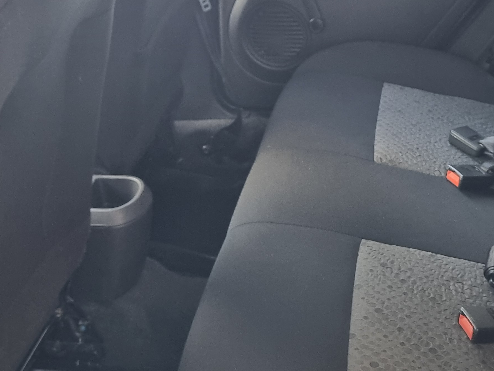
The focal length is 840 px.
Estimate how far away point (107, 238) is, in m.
1.612
